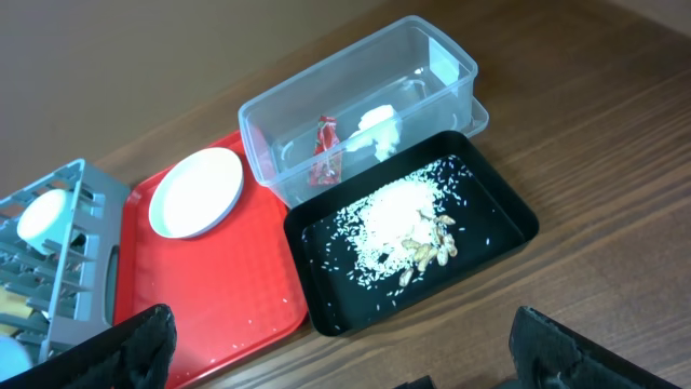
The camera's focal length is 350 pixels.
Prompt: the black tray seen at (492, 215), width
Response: The black tray seen at (492, 215) is roughly 182 mm across.

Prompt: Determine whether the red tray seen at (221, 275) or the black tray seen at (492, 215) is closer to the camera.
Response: Comparing the red tray seen at (221, 275) with the black tray seen at (492, 215), the nearer to the camera is the black tray.

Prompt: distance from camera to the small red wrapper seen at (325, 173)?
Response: In camera coordinates, the small red wrapper seen at (325, 173) has a depth of 463 mm.

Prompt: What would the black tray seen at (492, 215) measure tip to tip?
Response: The estimate for the length of the black tray seen at (492, 215) is 269 mm.

